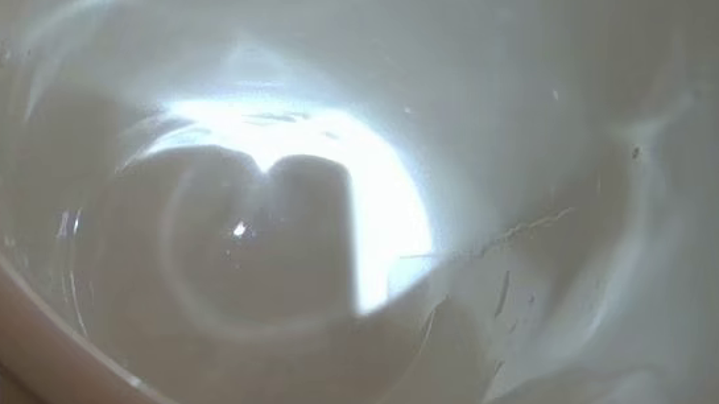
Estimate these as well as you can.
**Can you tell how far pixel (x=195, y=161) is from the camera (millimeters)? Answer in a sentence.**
Seen from the camera, pixel (x=195, y=161) lies at a depth of 144 millimeters.

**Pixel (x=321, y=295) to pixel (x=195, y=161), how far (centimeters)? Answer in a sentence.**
The straight-line distance between pixel (x=321, y=295) and pixel (x=195, y=161) is 3.1 centimeters.

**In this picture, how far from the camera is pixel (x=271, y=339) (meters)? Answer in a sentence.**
From the viewpoint of this photo, pixel (x=271, y=339) is 0.141 meters away.

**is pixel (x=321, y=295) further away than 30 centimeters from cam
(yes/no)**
No.

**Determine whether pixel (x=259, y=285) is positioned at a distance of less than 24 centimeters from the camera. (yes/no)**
Yes.

